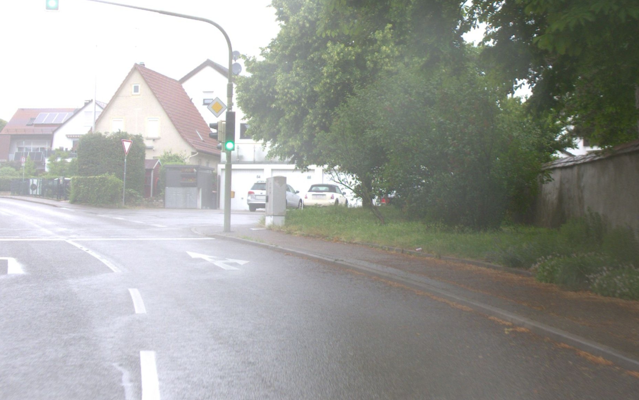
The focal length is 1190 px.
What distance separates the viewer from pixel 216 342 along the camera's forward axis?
35.8ft

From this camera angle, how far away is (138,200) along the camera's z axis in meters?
56.0

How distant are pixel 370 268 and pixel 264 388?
10.5 meters

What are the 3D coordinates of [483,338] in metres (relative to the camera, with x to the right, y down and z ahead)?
(1.57, 1.31, 11.35)

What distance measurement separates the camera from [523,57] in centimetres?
2349

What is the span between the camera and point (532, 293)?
14.8m

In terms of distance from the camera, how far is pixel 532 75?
72.1ft

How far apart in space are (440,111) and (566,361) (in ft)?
60.0

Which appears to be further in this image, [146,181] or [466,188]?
[146,181]

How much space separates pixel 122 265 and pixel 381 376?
35.8ft

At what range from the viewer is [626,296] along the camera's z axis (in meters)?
14.6

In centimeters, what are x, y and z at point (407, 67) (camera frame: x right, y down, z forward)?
(259, -389, 3507)

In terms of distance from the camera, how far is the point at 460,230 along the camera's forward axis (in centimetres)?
2451

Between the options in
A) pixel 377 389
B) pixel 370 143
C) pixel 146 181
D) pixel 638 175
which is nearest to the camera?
pixel 377 389

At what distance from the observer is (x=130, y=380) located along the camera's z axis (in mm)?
8956

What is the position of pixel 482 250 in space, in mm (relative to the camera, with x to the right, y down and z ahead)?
(2889, 884, 21063)

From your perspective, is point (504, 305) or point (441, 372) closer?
point (441, 372)

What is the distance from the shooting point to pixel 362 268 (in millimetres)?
19248

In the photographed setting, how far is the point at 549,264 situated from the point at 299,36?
21503 mm

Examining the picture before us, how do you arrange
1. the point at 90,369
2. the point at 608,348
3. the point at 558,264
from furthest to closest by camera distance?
the point at 558,264 → the point at 608,348 → the point at 90,369

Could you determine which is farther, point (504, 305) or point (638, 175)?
point (638, 175)

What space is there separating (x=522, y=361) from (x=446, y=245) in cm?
1216

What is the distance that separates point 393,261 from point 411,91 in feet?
25.2
